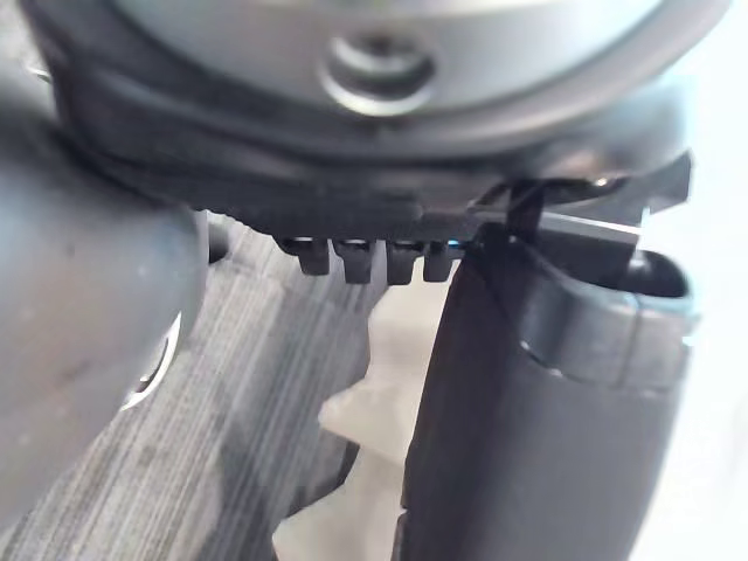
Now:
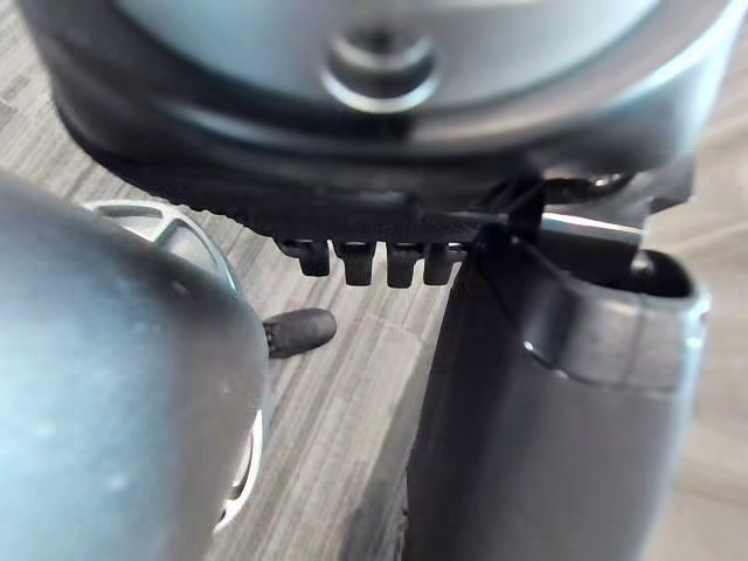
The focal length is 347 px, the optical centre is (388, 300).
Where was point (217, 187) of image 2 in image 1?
on the gripper
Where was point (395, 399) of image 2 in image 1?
[262, 351]
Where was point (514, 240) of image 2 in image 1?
on the gripper
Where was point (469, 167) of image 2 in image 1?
on the gripper
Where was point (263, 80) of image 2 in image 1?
moved
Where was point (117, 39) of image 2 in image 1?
on the gripper
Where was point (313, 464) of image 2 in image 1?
[166, 428]
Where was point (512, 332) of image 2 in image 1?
on the gripper
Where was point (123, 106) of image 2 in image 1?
on the gripper
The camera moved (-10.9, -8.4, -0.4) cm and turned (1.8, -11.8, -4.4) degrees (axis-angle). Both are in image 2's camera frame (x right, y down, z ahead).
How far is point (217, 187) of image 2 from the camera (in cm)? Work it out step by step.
Same point in image 1: it moves with the camera, so can't triangulate
Estimated depth ≈ 5.9 cm
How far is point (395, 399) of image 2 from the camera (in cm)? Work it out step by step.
Same point in image 1: (262, 351)
Lens distortion: small
Corrected for the turn = (262, 351) rotated by (-1.8, 11.8, 4.4) degrees = (334, 353)
Disparity in x = 334 - 395 = -61 px
Pixels from centre = 334 - 388 = -54 px
Depth = (focal length · move right - pixels from centre · move ahead) / disparity = (347 · (-10.9) - (-54) · (-0.4)) / (-61) = (-3782.3 - 21.6) / (-61) = -3803.9 / (-61) = 62.4 cm
